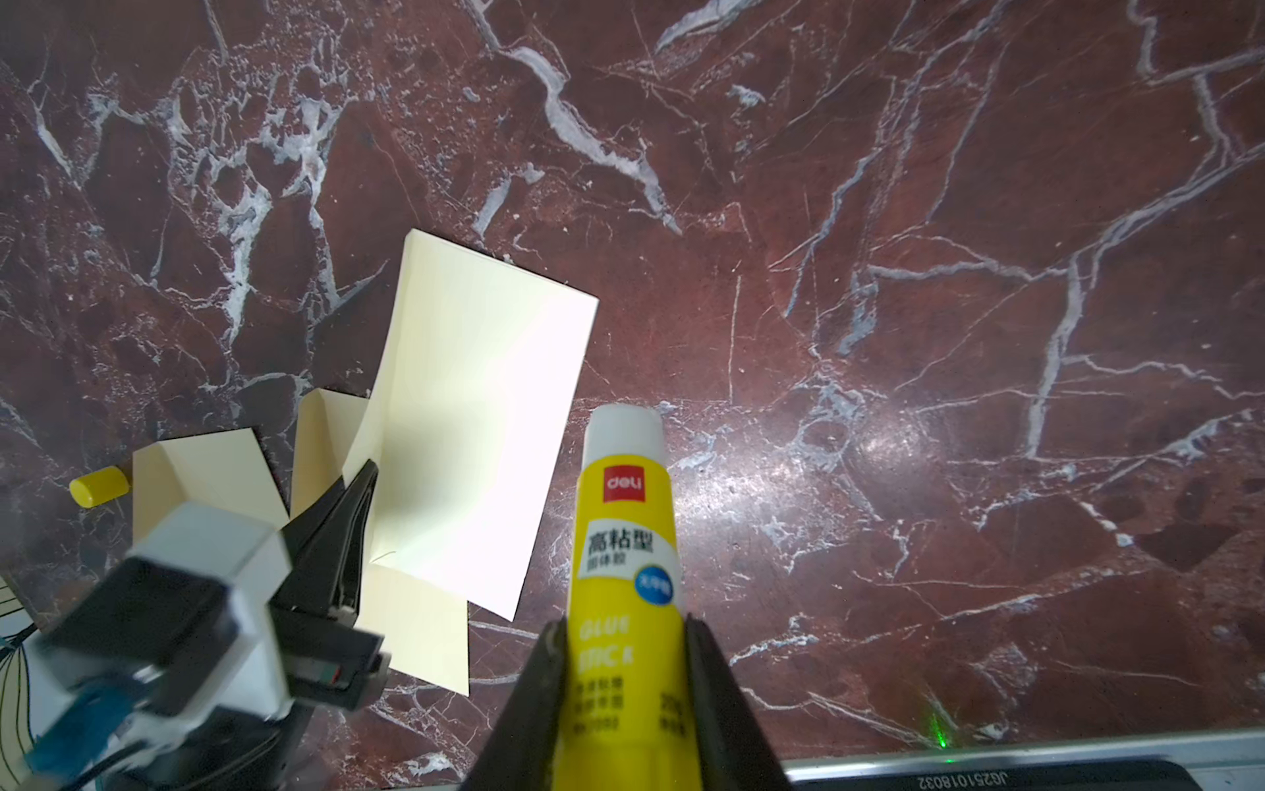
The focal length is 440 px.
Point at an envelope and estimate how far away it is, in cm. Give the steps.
Location: (468, 410)
Edges: (369, 399), (558, 451)
Apparent size = √((558 − 369)² + (451 − 399)²) = 196 px
Actual size ≈ 12.7 cm
Distance = focal length × actual size ÷ apparent size = 440 × 12.7 ÷ 196 = 28.5 cm
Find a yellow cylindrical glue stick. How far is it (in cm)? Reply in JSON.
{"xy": [626, 726], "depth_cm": 6.8}
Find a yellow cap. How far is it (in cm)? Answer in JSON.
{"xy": [103, 484], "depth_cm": 37.8}
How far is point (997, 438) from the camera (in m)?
0.206
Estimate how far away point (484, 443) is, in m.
0.280
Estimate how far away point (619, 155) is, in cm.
21.4
